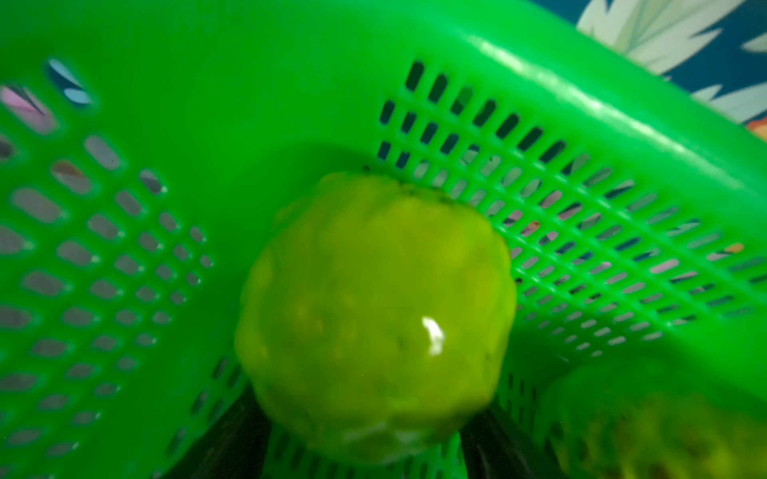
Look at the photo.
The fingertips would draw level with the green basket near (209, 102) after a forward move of 1.0 in.
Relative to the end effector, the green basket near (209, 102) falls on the left.
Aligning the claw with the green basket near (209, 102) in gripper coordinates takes 1.8 in left and 3.4 in up.
